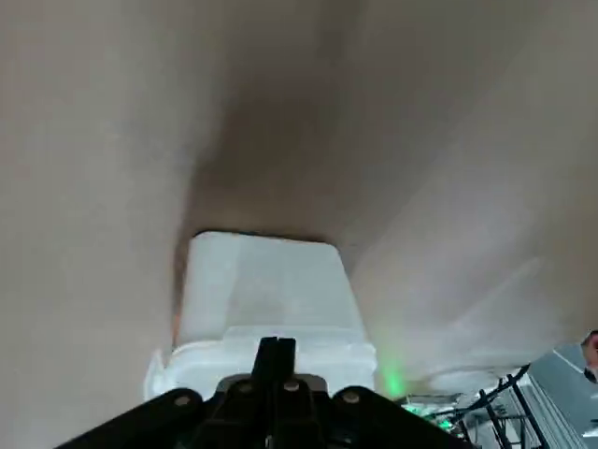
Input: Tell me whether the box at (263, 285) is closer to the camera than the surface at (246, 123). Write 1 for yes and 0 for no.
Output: 0
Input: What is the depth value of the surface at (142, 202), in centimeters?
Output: It's roughly 26.5 cm from the lens.
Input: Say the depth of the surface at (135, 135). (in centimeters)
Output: Maybe 22.2 cm.
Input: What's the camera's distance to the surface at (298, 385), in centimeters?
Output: It's about 10.7 cm away.
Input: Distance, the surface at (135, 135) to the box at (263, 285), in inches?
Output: Estimated: 5.3 in.
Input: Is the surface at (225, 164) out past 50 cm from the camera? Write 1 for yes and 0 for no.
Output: 0
